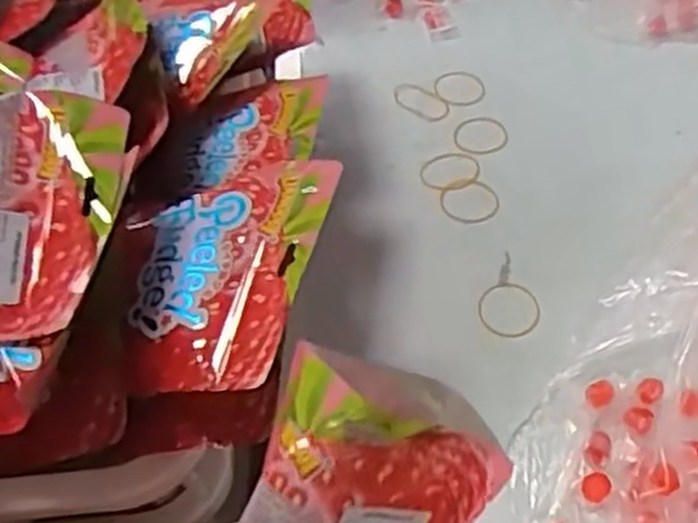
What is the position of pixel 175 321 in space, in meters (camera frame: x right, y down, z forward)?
(-0.087, 0.033, 0.443)

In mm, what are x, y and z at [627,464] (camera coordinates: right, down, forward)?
(183, 133, 483)

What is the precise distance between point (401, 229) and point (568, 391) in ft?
0.69

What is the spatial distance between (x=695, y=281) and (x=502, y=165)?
24.2cm

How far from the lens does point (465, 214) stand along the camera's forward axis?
0.67 metres

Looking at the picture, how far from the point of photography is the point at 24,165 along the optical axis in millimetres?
464

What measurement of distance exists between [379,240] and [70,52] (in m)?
0.25

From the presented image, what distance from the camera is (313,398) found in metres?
0.34

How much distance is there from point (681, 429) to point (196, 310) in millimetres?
311

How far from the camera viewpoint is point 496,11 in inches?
34.20

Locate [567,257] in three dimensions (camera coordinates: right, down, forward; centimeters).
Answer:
(17.7, -0.3, 61.1)

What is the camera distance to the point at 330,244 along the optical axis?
66.5cm

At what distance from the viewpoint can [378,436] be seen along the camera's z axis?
0.33 m

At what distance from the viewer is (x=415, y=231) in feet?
2.19

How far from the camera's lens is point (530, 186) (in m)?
0.68

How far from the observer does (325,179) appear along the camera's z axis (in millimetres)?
478

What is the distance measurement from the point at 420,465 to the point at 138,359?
177 mm
